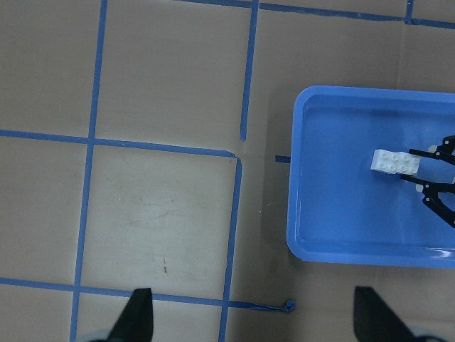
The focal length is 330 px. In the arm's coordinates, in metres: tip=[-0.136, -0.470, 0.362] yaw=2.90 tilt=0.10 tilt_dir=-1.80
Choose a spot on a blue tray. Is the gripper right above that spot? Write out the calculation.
Blue tray: pixel (352, 214)
Spot straight below the gripper: (237, 206)
Offset right in the image ≈ 0.184 m
Offset up in the image ≈ -0.014 m
Image right, in the arm's axes = (cos(yaw), sin(yaw)) = (cos(2.90), sin(2.90)) = (-0.971, 0.239)
Image up, in the arm's axes = (-sin(yaw), cos(yaw)) = (-0.239, -0.971)
Move = offset right · image right + offset up · image up = 0.184 · (-0.971, 0.239) + (-0.014) · (-0.239, -0.971) = (-0.175, 0.058) m
Goal = tip + move = (-0.136, -0.470) + (-0.175, 0.058) = (-0.311, -0.412) m
Length of the move = √((-0.175)² + 0.058²) = 0.184 m
Lined up (within 0.02 m)? 0.184 ≥ 0.02, so no
